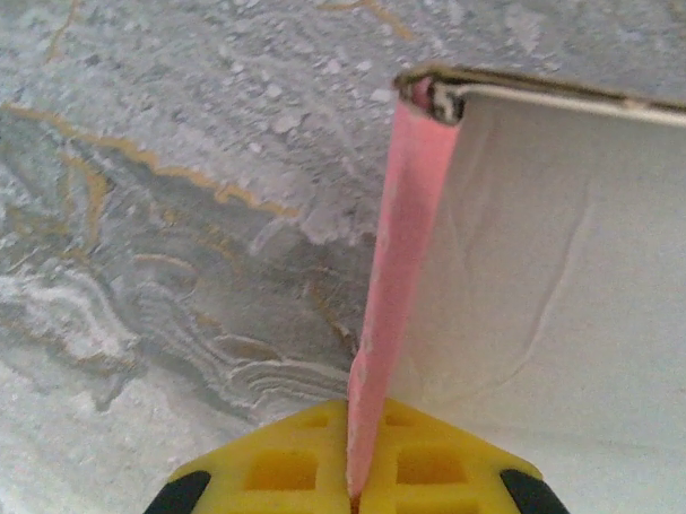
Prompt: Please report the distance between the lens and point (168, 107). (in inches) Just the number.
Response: 4.0

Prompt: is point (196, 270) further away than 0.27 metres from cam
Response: no

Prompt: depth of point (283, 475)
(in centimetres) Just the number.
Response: 7.2

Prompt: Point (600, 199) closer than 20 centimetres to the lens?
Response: yes

